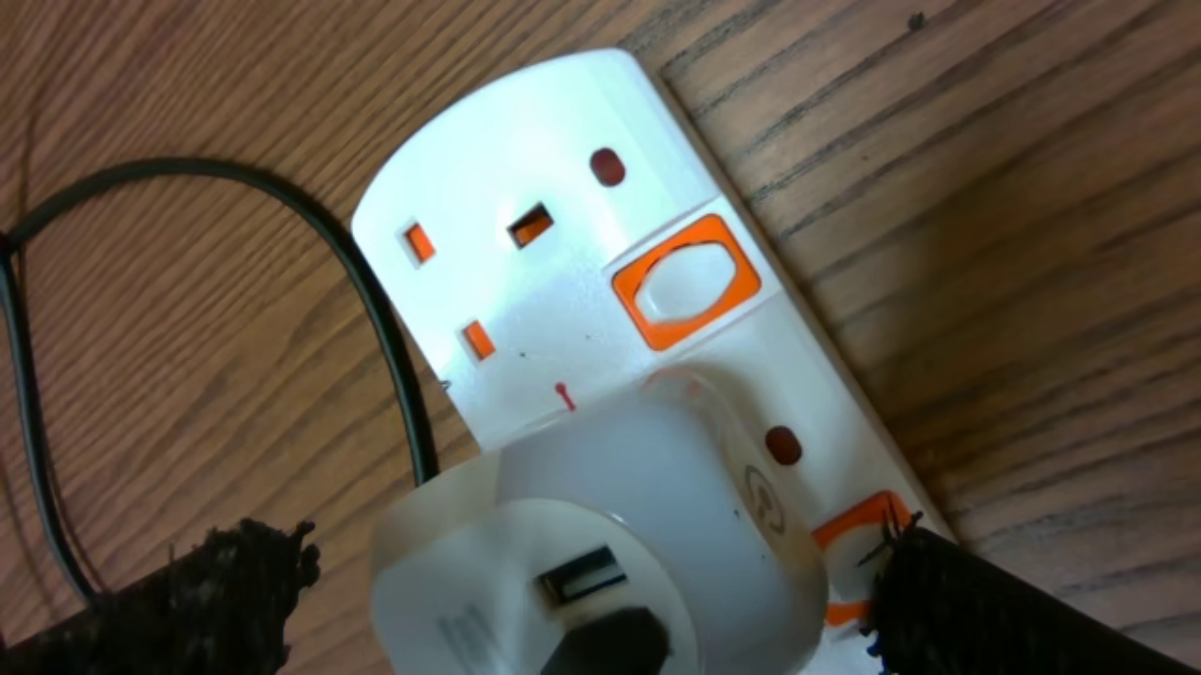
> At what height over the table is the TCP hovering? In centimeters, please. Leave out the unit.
4.4
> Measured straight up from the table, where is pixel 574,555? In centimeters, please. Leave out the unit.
5.9
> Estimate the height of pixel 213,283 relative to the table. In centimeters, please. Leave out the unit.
0.0
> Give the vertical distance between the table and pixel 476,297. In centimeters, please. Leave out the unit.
2.6
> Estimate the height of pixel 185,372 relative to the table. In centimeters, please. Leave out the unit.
0.0
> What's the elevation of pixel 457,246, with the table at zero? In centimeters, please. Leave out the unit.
2.6
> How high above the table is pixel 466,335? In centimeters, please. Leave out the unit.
2.5
